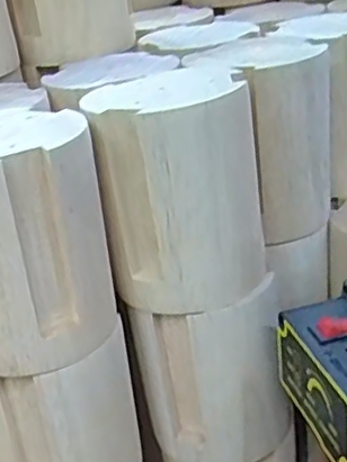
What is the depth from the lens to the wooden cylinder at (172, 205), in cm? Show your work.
Opposite edges: (158, 73), (207, 311)
True size parallel to the image plane ≈ 11.9 cm
Size in pixels = sqrt((207 - 158)^2 + (311 - 73)^2) = 243 px
Focal length ≈ 680 px
Distance from the camera = focal length * true size / size in pixels = 680 * 11.9 / 243 = 33.3 cm
